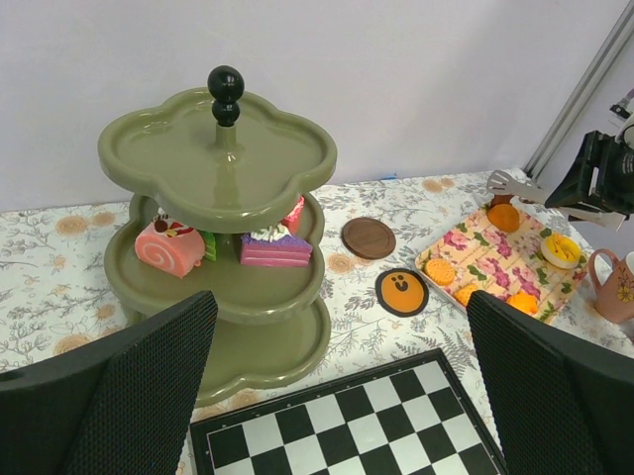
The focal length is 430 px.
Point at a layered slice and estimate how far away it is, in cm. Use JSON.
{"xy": [274, 247], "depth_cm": 43.5}
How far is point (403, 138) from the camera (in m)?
0.767
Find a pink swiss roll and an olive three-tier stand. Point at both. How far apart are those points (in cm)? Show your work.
Pink swiss roll: at (168, 247), depth ≈ 39.0 cm
Olive three-tier stand: at (225, 168), depth ≈ 36.8 cm
Difference across the image ≈ 9.0 cm
Depth difference = 39.0 - 36.8 = 2.2 cm
Distance = √(difference across the image² + depth difference²) = √(9.0² + 2.2²) = 9.3 cm
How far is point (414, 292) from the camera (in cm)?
64.1
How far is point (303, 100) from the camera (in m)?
0.633
